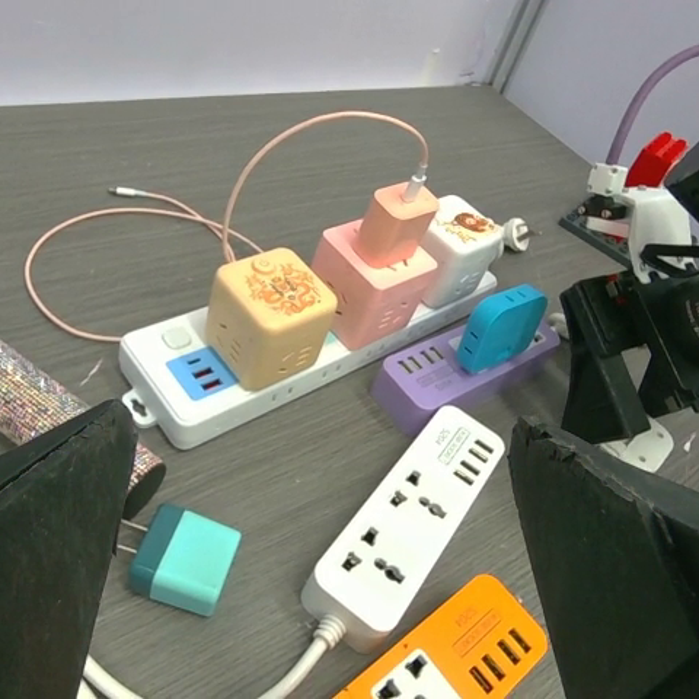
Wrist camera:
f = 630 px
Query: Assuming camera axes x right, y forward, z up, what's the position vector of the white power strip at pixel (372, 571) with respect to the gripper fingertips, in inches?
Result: 0.9, 6.6, -3.7
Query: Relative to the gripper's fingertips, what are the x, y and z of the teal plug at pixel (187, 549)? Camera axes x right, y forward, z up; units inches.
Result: -2.7, 6.1, -3.1
